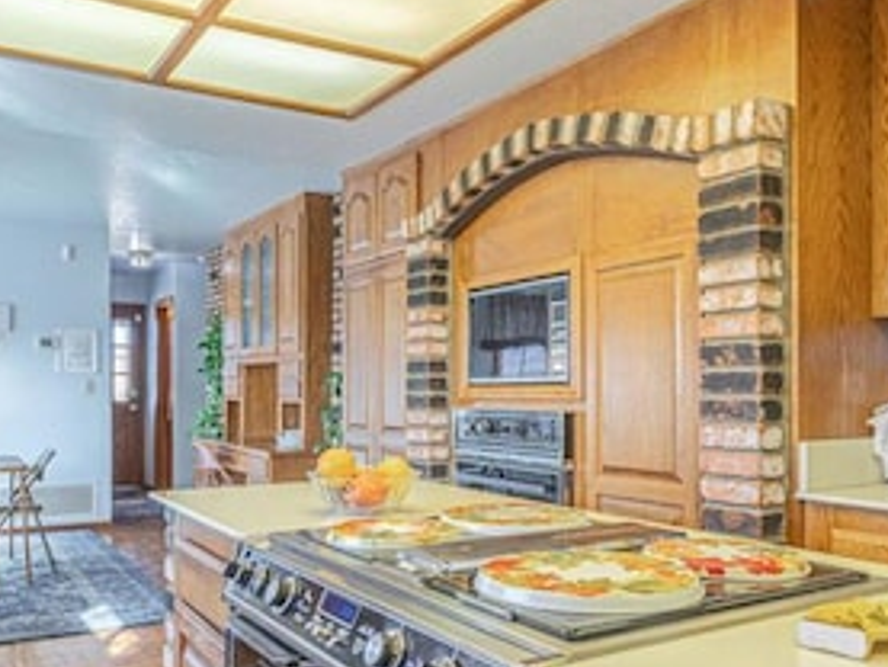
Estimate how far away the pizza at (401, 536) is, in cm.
165.1
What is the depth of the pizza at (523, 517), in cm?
185.8
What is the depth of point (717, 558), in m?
1.385
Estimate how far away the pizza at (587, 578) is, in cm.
116.0
